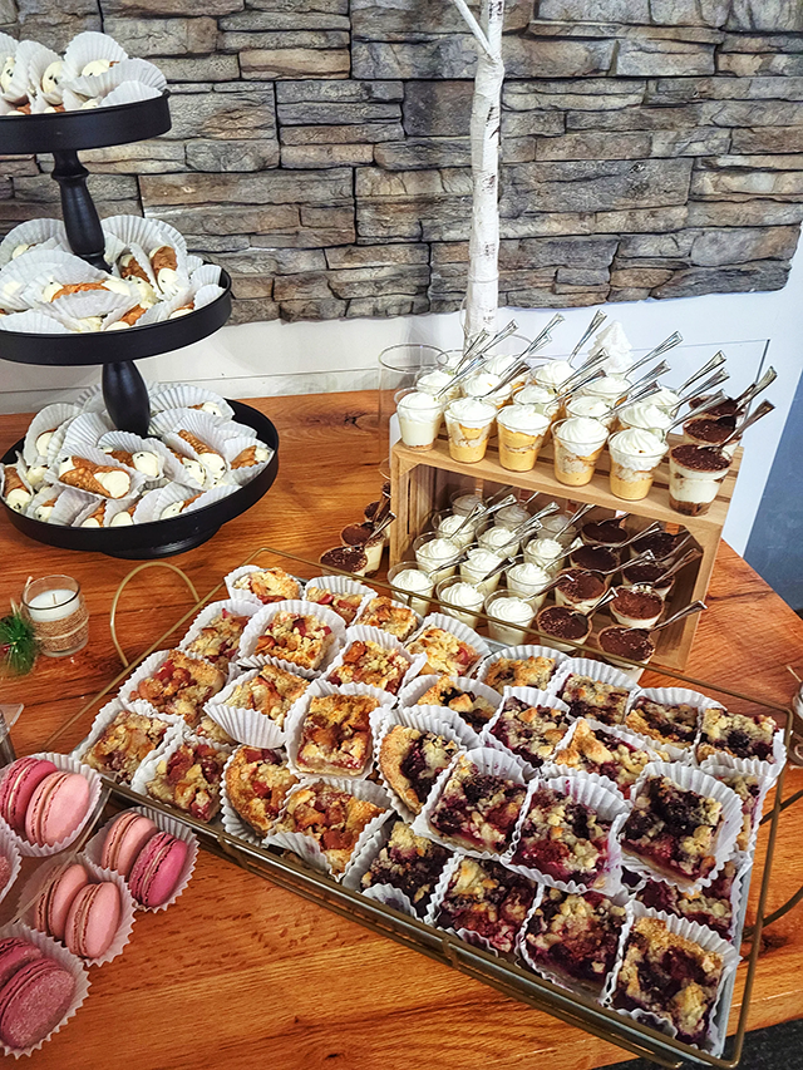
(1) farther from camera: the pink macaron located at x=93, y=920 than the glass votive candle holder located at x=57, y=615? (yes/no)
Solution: no
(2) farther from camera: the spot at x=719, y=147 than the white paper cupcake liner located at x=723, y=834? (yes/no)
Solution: yes
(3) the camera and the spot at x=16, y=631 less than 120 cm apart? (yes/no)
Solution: yes
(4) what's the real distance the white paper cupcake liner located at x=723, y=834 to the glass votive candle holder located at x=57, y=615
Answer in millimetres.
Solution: 483 mm
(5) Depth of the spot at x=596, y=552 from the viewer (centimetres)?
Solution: 83.6 cm
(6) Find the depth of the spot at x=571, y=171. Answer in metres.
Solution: 1.073 m
